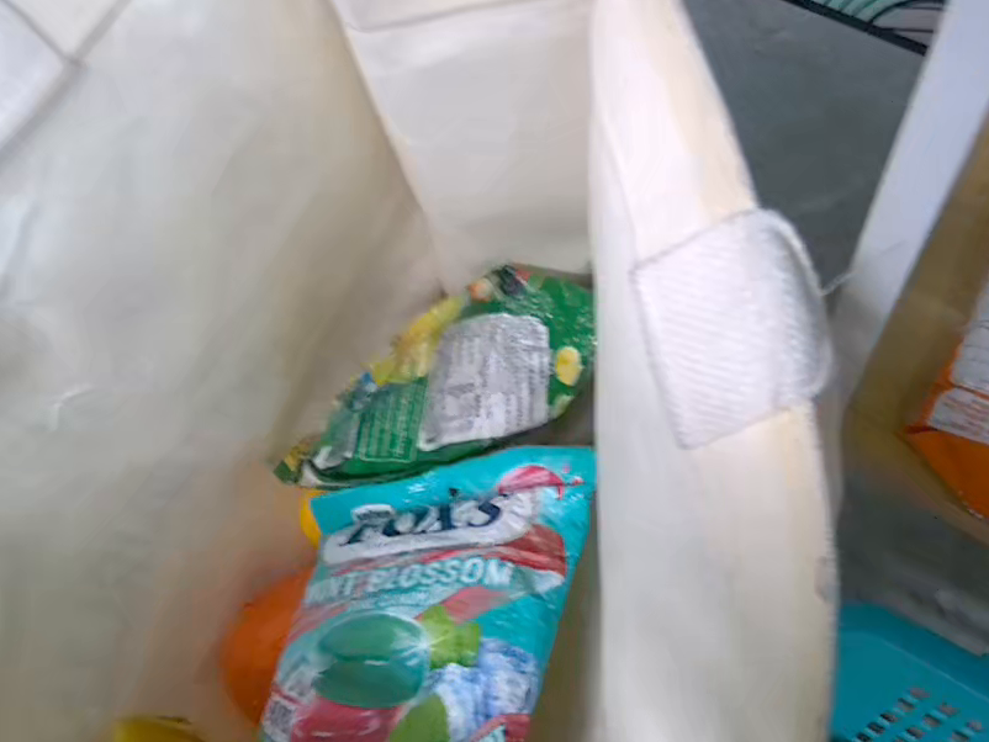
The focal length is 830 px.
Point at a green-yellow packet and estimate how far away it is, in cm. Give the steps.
Pixel: (450, 376)
Endpoints: (403, 331), (476, 453)
Apparent span = √((476 − 403)² + (453 − 331)²) = 142 px
Physical span ≈ 5.5 cm
Distance from the camera = focal length × physical span / apparent span = 830 × 5.5 / 142 = 32.1 cm
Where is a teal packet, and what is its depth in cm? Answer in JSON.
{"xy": [401, 697], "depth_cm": 27.4}
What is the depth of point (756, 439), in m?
0.15
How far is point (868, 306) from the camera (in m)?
0.19
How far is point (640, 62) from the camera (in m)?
0.17
